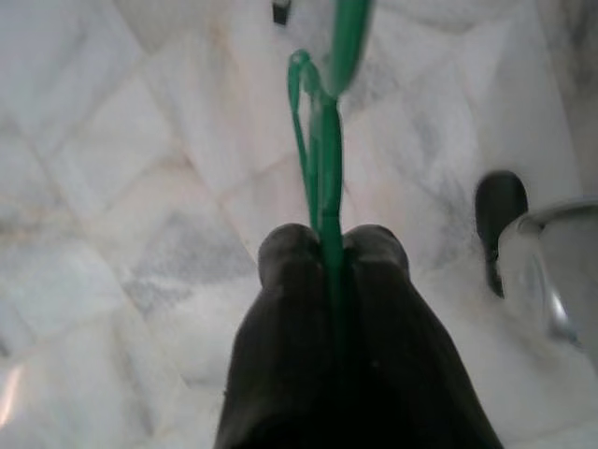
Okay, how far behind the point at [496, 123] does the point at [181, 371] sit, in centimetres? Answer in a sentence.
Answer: It's 15.1 centimeters deeper.
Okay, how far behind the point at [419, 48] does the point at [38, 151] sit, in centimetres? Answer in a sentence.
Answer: It's 14.2 centimeters deeper.
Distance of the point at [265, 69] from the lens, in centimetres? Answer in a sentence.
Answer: It's about 60.9 centimeters away.
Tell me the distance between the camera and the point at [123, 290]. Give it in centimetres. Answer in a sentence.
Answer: The point at [123, 290] sits about 71.5 centimeters away.
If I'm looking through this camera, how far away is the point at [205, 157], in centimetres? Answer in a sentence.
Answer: It's about 64.7 centimeters away.
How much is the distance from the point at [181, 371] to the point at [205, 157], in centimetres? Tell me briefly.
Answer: Roughly 40.3 centimeters in a straight line.
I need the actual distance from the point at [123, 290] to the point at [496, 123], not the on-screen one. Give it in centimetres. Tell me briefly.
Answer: Estimated: 70.2 centimeters.
